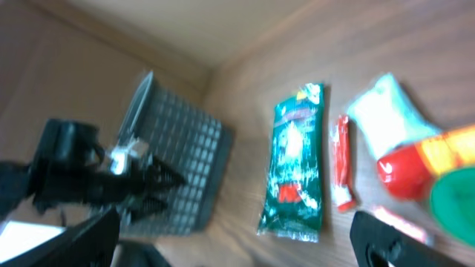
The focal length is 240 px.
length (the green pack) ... 29.9 cm
